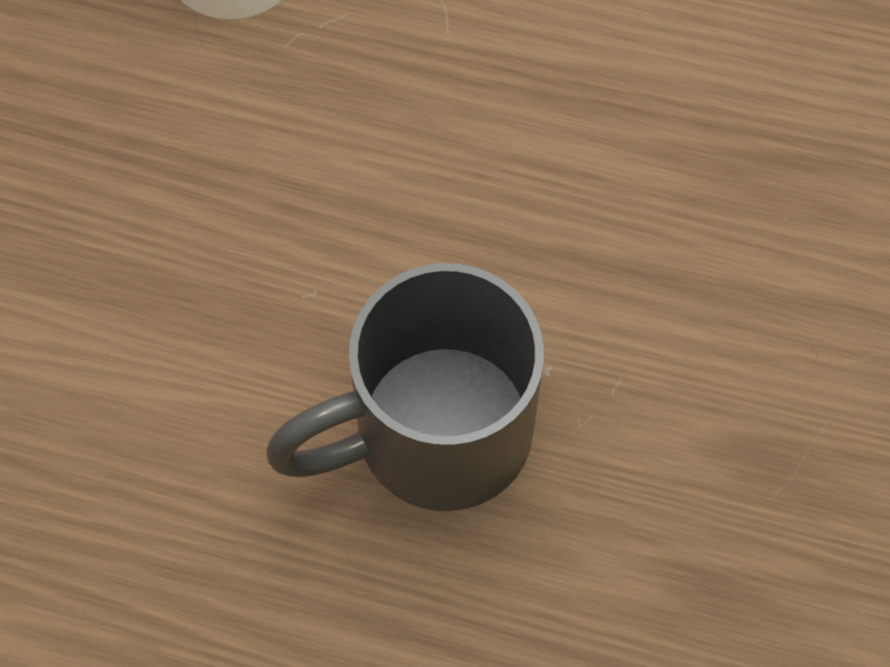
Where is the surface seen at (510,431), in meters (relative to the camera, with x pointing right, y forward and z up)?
(0.023, 0.644, -0.035)

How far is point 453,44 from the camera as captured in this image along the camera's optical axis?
0.783 metres

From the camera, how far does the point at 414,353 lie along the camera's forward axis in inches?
28.48

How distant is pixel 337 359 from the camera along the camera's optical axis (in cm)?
72.8

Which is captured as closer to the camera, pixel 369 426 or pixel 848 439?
pixel 369 426

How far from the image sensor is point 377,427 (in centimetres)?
64.4

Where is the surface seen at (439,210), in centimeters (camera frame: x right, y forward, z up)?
(-0.2, 75.3, 5.0)

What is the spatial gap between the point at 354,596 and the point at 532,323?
13.0cm

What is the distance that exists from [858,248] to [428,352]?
0.182 metres

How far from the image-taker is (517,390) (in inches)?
28.31

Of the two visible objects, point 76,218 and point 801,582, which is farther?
point 76,218

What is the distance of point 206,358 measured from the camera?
729 mm

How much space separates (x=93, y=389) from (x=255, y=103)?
141 millimetres

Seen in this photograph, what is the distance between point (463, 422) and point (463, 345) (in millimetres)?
31

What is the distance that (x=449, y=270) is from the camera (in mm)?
655

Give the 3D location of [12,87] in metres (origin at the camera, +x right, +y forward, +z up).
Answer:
(-0.183, 0.775, 0.104)

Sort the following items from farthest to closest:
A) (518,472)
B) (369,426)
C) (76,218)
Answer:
(76,218) > (518,472) > (369,426)

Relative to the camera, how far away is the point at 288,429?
64.7 cm

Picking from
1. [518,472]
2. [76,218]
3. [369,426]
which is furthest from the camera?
[76,218]

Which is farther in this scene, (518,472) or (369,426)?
(518,472)

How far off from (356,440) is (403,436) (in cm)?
6.0

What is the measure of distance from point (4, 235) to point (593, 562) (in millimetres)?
274

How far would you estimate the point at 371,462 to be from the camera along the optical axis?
69.6 cm
